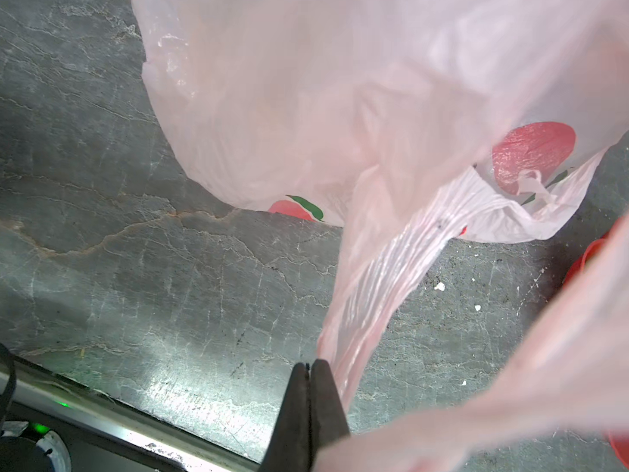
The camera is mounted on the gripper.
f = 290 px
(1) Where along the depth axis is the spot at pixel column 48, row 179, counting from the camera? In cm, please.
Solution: 20.2 cm
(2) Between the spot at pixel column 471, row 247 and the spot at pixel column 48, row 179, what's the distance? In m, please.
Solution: 0.384 m
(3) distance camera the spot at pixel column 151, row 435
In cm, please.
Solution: 20.8 cm
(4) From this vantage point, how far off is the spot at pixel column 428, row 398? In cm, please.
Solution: 28.4 cm
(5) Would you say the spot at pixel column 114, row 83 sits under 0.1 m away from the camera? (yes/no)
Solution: no
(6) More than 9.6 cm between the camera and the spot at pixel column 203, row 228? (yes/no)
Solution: yes
